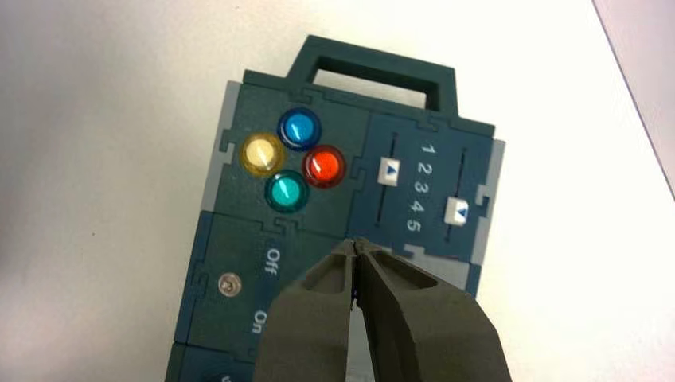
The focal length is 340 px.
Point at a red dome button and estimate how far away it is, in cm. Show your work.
Pixel: (324, 166)
Edge pixels: (302, 166), (345, 166)
Size in pixels = 345 - 302 = 43 px
Real size ~ 3.1 cm
Depth = focal length * real size / size in pixels = 340 * 3.1 / 43 = 24.5 cm
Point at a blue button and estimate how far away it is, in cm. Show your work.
Pixel: (299, 128)
Edge pixels: (278, 129), (320, 129)
Size in pixels = 320 - 278 = 42 px
Real size ~ 3.0 cm
Depth = focal length * real size / size in pixels = 340 * 3.0 / 42 = 24.3 cm
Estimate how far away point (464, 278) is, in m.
0.259
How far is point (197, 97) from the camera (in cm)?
33.3
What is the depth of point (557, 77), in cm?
35.8
